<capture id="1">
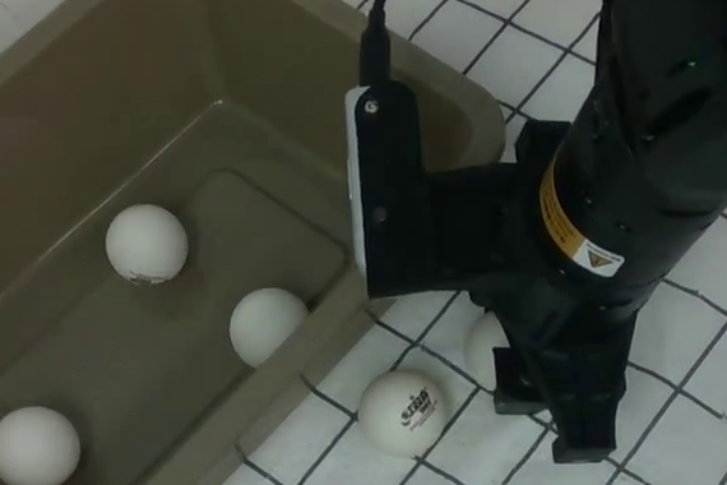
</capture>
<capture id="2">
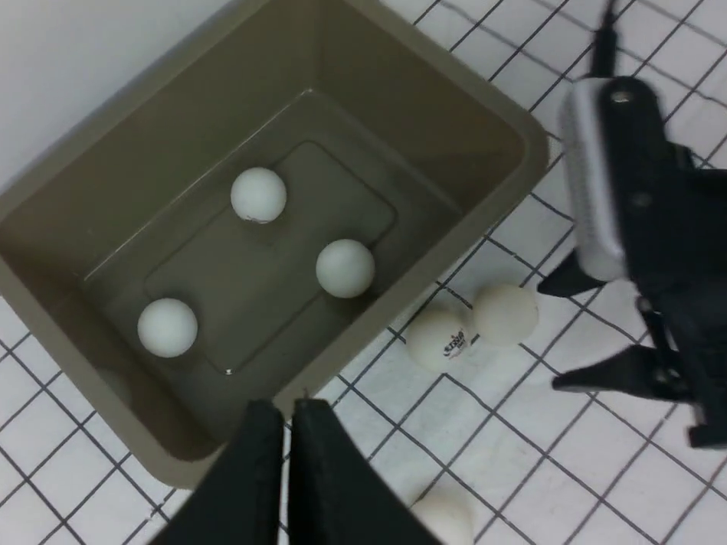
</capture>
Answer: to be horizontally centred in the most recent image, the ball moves right.
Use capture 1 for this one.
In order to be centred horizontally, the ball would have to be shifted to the right.
